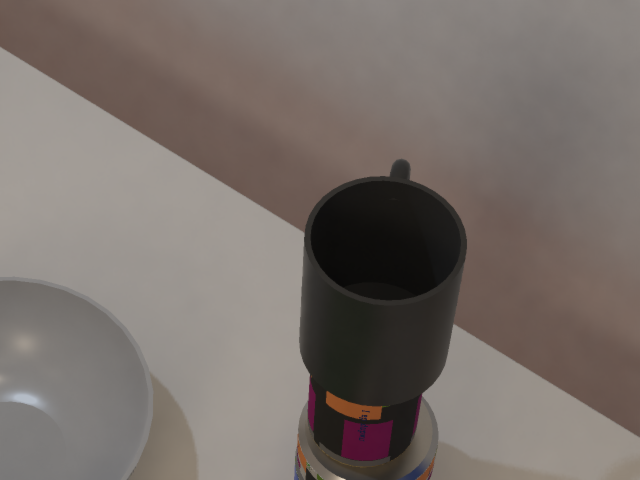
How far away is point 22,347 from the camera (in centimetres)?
104.5

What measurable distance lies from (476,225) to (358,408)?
0.33m

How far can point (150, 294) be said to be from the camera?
43.40 inches

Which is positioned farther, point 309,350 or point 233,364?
point 233,364

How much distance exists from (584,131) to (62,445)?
0.39 meters

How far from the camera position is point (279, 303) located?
1.10m

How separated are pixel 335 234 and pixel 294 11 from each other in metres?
0.37

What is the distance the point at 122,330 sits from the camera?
1.01m

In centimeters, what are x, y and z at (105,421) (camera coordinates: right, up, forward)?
(-13.7, -11.6, 101.8)

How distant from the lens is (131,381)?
1007mm

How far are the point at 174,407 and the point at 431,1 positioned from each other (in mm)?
316

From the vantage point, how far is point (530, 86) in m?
1.05

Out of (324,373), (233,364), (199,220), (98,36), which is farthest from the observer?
(98,36)

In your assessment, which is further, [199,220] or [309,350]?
[199,220]

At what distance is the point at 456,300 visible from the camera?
0.80m

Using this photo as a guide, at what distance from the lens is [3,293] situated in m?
1.03

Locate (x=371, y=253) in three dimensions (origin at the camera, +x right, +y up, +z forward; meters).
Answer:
(0.027, -0.007, 0.852)
